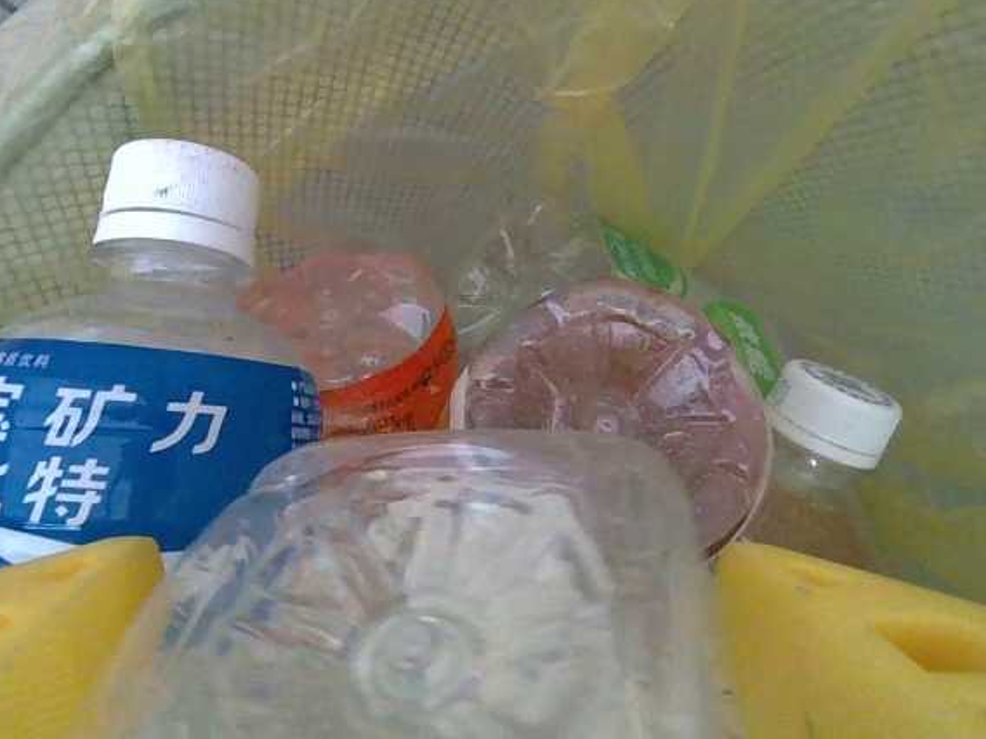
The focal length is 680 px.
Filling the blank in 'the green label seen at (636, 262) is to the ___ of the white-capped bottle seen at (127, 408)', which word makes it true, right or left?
Right
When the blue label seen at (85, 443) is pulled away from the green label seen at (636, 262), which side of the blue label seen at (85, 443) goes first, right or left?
Left
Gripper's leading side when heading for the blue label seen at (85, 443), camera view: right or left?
Left
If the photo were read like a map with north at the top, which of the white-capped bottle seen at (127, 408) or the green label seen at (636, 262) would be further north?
The green label
